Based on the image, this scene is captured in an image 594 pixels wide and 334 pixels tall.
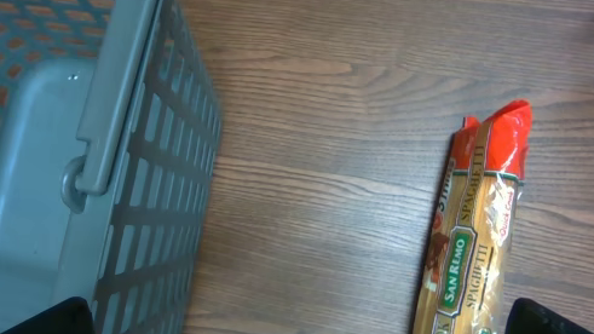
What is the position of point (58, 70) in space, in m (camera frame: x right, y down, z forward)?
(-0.274, -0.110, 0.449)

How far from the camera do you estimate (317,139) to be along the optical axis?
1.381 ft

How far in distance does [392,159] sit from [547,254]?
178mm

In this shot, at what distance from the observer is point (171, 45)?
0.233 m

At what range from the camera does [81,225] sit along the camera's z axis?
150 mm

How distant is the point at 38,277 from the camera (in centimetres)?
41.2

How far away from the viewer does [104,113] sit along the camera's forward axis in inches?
5.91

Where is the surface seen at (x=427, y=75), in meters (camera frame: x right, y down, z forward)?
(0.139, -0.097, 0.424)

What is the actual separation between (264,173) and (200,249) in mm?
105

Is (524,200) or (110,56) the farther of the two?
(524,200)

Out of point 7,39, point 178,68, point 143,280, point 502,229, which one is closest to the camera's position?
point 143,280

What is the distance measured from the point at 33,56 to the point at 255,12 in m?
0.251

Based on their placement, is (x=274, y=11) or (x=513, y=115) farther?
(x=274, y=11)

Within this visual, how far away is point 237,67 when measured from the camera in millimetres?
441

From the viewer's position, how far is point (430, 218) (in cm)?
39.9

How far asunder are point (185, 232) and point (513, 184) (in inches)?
11.00

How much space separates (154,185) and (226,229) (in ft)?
0.613

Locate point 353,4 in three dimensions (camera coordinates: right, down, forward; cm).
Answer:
(6.3, -18.1, 44.5)

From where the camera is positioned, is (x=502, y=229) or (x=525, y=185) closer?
(x=502, y=229)

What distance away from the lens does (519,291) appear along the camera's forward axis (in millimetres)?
382

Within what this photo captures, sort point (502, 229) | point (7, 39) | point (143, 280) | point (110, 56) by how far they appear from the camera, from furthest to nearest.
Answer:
point (7, 39)
point (502, 229)
point (143, 280)
point (110, 56)

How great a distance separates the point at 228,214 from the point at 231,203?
0.012 meters

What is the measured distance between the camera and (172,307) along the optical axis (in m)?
0.326
